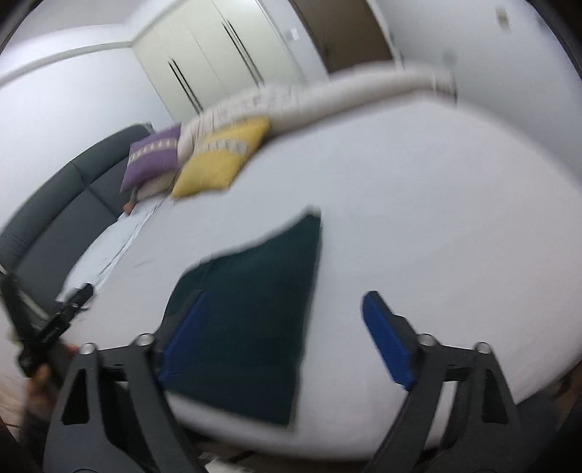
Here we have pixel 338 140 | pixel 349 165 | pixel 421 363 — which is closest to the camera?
pixel 421 363

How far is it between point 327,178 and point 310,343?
14.95 inches

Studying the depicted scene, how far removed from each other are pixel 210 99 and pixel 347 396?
2736 millimetres

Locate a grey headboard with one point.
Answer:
(62,204)

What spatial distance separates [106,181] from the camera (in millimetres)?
1311

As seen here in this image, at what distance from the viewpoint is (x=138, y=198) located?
46.90 inches

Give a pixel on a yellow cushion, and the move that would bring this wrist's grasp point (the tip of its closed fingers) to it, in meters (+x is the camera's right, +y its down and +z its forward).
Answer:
(218,160), offset (-0.259, -0.347, 0.669)

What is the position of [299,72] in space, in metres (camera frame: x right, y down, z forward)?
(0.137, -1.744, 1.831)

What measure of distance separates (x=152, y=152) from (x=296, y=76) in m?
1.676

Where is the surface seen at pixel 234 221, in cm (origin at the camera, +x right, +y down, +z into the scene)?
(-12.7, -4.9, 54.6)

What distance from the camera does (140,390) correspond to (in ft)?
0.153

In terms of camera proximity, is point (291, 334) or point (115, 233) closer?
point (291, 334)

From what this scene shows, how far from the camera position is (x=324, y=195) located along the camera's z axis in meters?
0.452

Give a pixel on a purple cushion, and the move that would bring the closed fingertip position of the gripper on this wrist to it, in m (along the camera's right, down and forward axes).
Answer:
(153, 156), offset (-0.770, -0.527, 0.944)

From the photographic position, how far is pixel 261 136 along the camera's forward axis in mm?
903

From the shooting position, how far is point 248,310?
29.1cm

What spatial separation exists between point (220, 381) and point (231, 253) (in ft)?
0.810

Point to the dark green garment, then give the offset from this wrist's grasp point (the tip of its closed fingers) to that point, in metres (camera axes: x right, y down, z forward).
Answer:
(251, 302), offset (-0.049, 0.048, 0.172)

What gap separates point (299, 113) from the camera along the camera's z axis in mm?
792

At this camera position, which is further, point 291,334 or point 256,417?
point 291,334

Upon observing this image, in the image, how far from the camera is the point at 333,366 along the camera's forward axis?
8.06 inches
